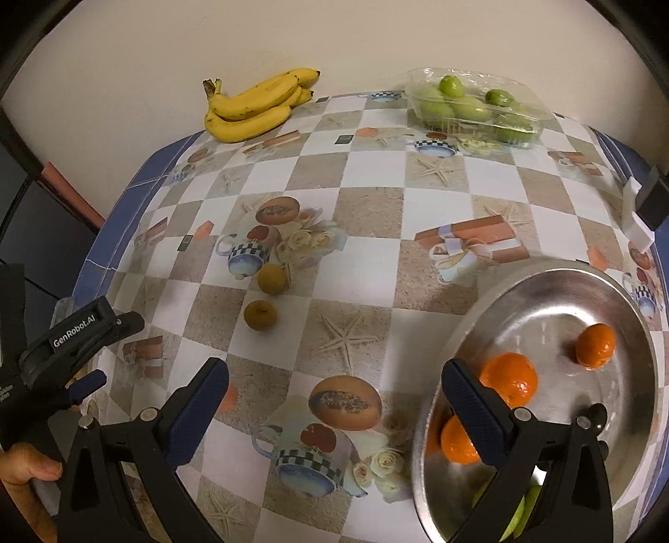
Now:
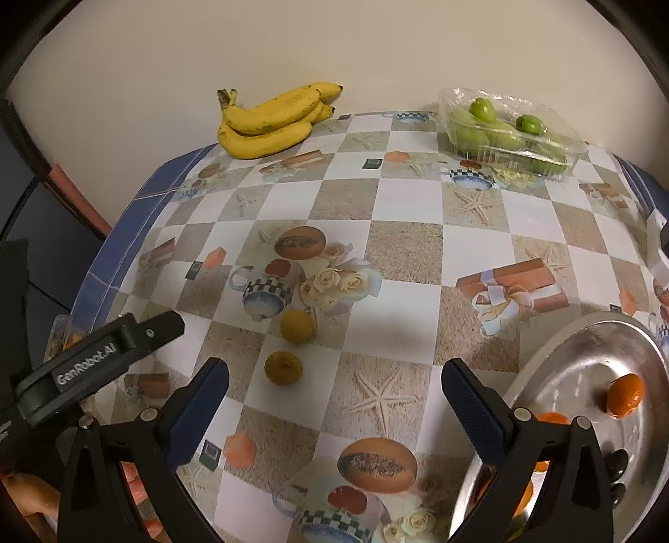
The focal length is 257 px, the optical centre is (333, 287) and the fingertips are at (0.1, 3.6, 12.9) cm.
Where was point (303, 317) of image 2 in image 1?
[278, 271]
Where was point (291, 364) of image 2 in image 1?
[265, 309]
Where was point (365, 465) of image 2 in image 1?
[333, 402]
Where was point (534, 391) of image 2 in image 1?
[491, 332]
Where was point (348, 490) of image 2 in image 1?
[318, 428]
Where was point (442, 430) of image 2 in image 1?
[403, 368]
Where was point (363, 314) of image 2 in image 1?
[330, 266]
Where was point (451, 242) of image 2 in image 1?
[411, 202]
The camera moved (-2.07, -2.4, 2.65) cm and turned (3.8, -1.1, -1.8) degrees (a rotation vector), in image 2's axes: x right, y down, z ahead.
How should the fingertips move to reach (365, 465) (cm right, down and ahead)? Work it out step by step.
Match in image 1: (333, 402)
Lens distortion: too large to triangulate
Estimated depth ≈ 14.0 cm
Right of the camera ≈ 2.1 cm
Down from the camera ≈ 11.8 cm
Offset = (right, down, depth) − fingertips = (2.1, 11.8, 14.0) − (0.1, 3.6, 12.9) = (2.0, 8.2, 1.1) cm
Would the fingertips close on that exact spot? no
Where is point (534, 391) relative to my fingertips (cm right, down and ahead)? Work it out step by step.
Match in image 1: (491, 332)
Lens distortion: too large to triangulate
Estimated depth ≈ 11.9 cm
Right of the camera ≈ 13.2 cm
Down from the camera ≈ 6.8 cm
Offset = (right, down, depth) − fingertips = (13.2, 6.8, 11.9) − (0.1, 3.6, 12.9) = (13.1, 3.2, -1.0) cm
Would the fingertips close on that exact spot? no
